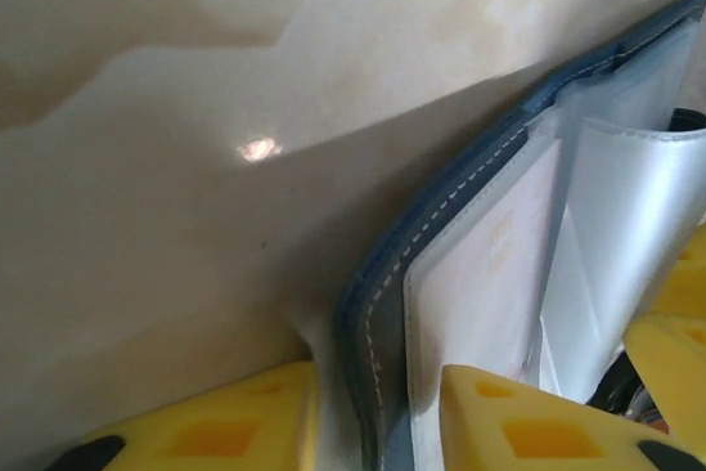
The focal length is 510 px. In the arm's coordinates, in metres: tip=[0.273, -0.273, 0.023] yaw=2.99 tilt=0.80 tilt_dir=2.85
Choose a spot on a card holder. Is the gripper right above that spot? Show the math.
Card holder: pixel (396, 276)
Where the gripper would land: (379, 387)
Gap right in the picture ≈ 0.003 m
Gap up in the picture ≈ 0.026 m
Picture right, in the arm's axes = (cos(yaw), sin(yaw)) = (cos(2.99), sin(2.99)) = (-0.989, 0.151)
Picture up, in the arm's axes = (-sin(yaw), cos(yaw)) = (-0.151, -0.989)
Move = gap right × picture right + gap up × picture up = 0.003 × (-0.989, 0.151) + 0.026 × (-0.151, -0.989) = (-0.007, -0.025) m
Target = tip + move = (0.273, -0.273) + (-0.007, -0.025) = (0.266, -0.298) m
Length of the move = √((-0.007)² + (-0.025)²) = 0.026 m
Lined up (within 0.02 m)? 0.026 ≥ 0.02, so no
